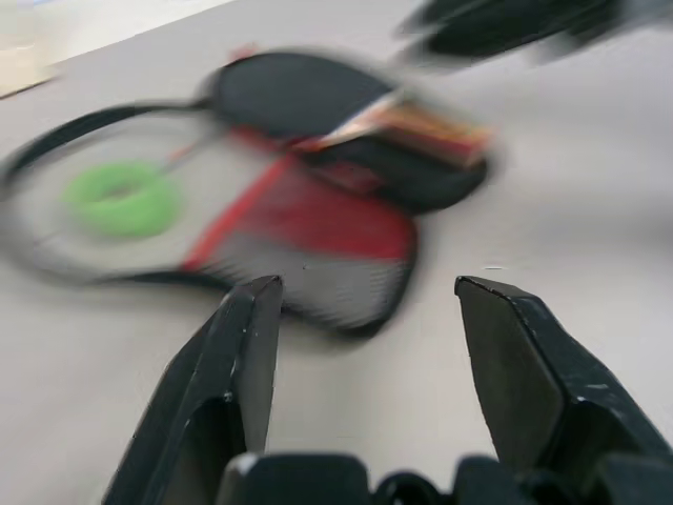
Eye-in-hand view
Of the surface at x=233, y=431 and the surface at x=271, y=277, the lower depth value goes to the surface at x=233, y=431.
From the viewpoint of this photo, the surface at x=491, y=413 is 3.3 inches away.
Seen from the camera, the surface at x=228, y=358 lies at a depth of 2.6 inches.
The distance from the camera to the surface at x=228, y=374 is 2.5 inches.
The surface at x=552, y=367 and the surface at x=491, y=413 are 0.9 inches apart.
